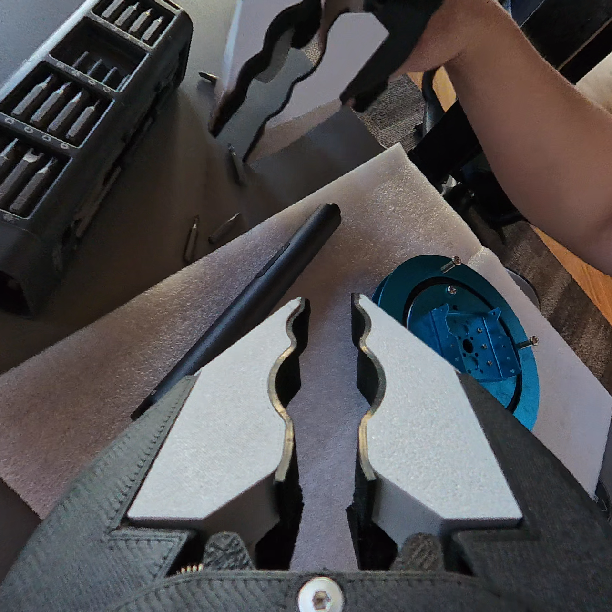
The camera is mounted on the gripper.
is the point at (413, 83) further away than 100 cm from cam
Yes
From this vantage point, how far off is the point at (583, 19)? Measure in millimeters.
I'd estimate 473 mm.
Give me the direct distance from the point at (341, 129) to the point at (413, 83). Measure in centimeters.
Roughly 190.5 cm in a straight line.
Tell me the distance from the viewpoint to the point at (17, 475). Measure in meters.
0.133 m, roughly.
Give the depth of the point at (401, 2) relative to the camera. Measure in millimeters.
Around 209 mm.
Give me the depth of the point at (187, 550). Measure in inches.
About 2.3 in from the camera.
